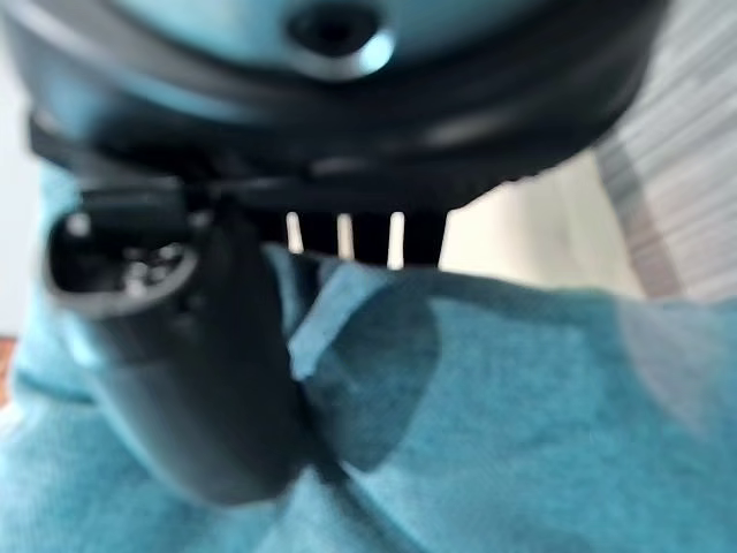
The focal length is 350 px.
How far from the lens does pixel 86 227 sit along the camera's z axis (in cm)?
6.1

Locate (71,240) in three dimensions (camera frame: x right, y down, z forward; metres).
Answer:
(-0.053, -0.009, 0.062)

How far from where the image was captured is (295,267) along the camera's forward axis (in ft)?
0.310

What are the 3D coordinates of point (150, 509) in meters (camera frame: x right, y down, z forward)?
(-0.057, 0.058, 0.092)

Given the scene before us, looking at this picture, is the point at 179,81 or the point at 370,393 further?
the point at 370,393

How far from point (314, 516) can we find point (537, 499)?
5.5cm

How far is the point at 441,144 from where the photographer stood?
0.058 meters

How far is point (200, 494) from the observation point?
80mm

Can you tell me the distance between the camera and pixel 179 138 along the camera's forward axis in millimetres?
56

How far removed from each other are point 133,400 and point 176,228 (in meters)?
0.033

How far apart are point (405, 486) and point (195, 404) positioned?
5.5 cm

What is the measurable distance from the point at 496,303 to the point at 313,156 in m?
0.063

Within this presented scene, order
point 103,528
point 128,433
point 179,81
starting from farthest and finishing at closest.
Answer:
1. point 103,528
2. point 128,433
3. point 179,81

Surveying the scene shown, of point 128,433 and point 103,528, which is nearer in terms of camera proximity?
point 128,433

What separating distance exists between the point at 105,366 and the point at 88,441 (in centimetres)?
4.7

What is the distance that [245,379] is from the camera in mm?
71

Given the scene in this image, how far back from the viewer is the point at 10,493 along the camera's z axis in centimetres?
8.7

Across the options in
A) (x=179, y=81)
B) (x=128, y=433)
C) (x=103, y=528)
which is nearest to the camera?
(x=179, y=81)

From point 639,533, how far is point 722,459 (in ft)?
0.093

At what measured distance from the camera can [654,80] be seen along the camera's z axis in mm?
743

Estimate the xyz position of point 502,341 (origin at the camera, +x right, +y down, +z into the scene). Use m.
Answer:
(0.037, 0.015, 0.095)

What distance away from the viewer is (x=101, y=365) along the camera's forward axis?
6.0 cm

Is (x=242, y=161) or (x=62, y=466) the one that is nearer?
(x=242, y=161)
